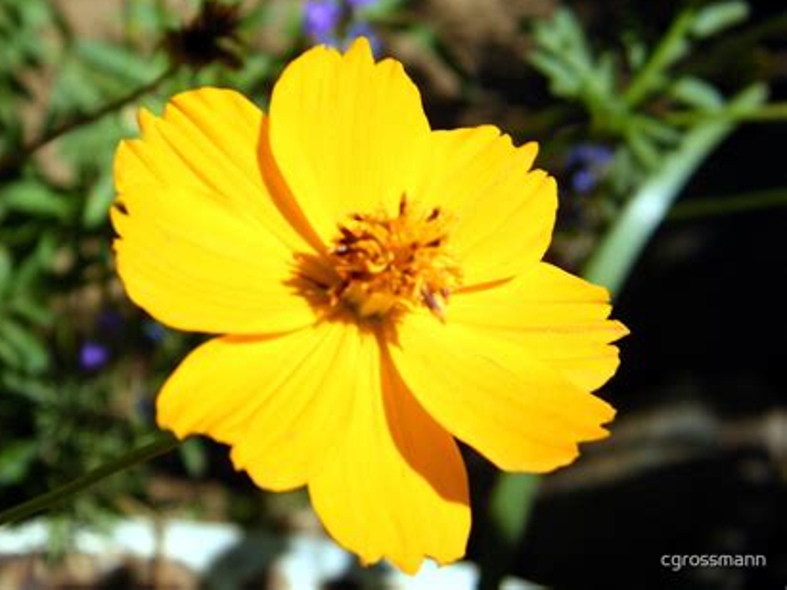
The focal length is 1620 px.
the flower disc florets depth - 168 mm.
range to the yellow petal at pixel (205, 221) - 162 mm.
camera depth of the yellow flower at pixel (359, 299) - 168 mm.
camera range to pixel (326, 483) - 149 mm.
